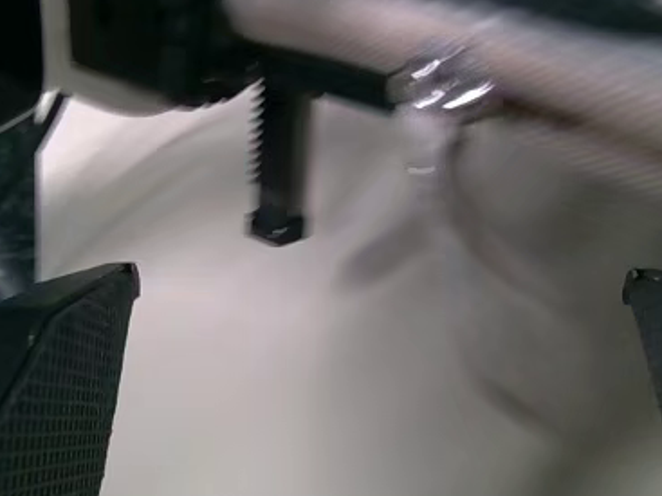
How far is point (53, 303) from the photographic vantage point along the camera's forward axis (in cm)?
7.6

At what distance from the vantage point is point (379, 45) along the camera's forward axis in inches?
4.25

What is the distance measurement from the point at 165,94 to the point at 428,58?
0.048 meters

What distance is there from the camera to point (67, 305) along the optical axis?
0.077 m

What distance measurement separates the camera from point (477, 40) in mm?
99

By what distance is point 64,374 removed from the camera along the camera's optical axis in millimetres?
74

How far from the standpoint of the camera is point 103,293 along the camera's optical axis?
0.088 metres

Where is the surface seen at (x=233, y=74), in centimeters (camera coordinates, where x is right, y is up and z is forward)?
(-1.8, 3.2, 13.0)

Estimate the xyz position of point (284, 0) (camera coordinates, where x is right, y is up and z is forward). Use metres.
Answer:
(-0.008, 0.041, 0.116)

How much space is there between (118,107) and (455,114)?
66 millimetres

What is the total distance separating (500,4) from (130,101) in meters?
0.067

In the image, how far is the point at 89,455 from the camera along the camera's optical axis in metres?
0.080

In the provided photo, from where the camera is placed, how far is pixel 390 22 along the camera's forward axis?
0.106 m

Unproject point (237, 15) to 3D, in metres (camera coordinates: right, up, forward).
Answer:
(-0.016, 0.040, 0.120)

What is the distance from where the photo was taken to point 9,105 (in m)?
0.110
